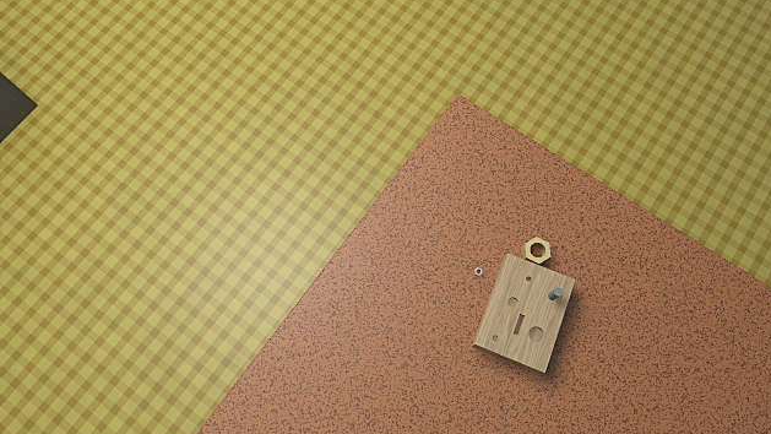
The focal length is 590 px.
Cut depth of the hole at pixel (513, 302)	0.5 cm
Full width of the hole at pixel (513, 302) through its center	1.3 cm
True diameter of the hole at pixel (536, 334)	1.9 cm
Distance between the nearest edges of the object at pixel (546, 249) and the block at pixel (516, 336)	0.6 cm
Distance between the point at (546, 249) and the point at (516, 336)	12.5 cm
